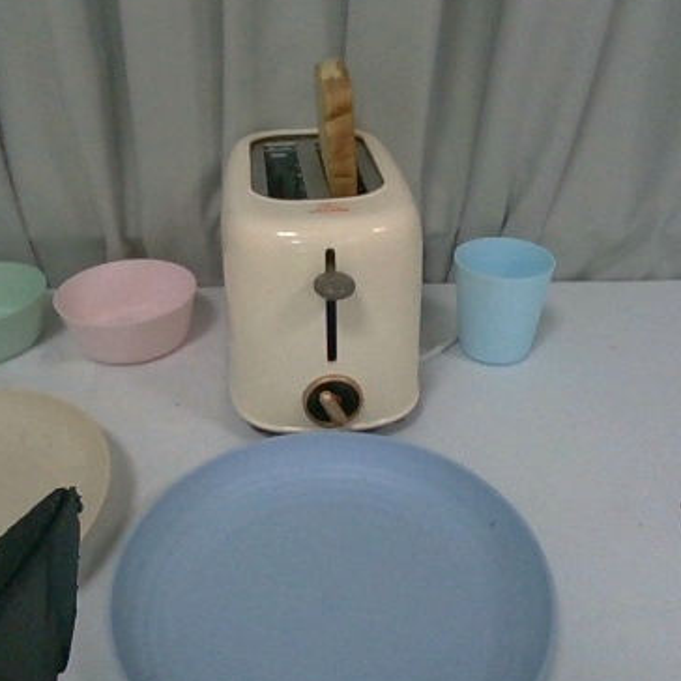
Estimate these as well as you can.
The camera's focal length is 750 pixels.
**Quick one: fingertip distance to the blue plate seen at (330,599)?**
About 12.7 inches from the blue plate.

